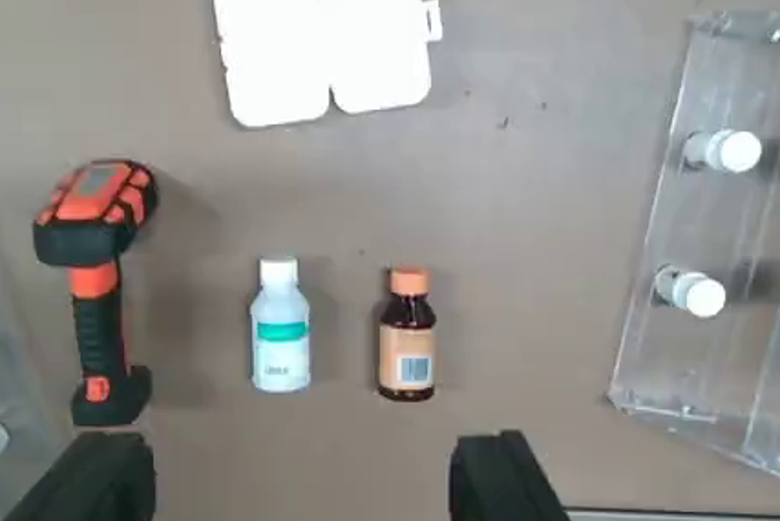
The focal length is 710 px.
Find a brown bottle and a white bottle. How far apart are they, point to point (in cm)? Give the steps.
Brown bottle: at (406, 320), depth ≈ 53.6 cm
White bottle: at (280, 311), depth ≈ 53.4 cm
Offset across the image ≈ 9.5 cm
Depth offset = 53.6 - 53.4 = 0.2 cm
Distance = √(offset across the image² + depth offset²) = √(9.5² + 0.2²) = 9.5 cm
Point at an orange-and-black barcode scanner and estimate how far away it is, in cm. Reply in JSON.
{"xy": [97, 209], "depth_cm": 48.0}
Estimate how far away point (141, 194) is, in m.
0.526
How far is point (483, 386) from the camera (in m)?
0.581
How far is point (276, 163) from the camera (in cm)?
55.7
